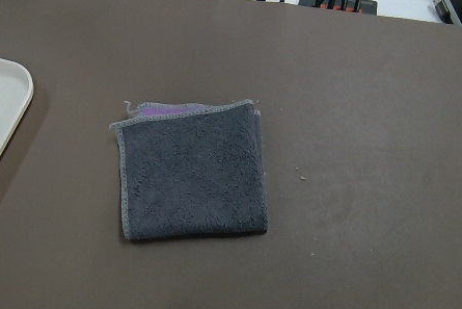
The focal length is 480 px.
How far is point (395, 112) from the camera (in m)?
0.432
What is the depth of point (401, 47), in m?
0.458
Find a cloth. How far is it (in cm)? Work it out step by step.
Position in the image: (190, 163)
Opposite edges: (120, 172), (262, 164)
Span in pixels = √((262 - 120)² + (172 - 164)²) = 142 px
Real span ≈ 12.5 cm
Distance = focal length × real span / span in pixels = 480 × 12.5 / 142 = 42.3 cm
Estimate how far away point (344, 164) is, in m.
0.417
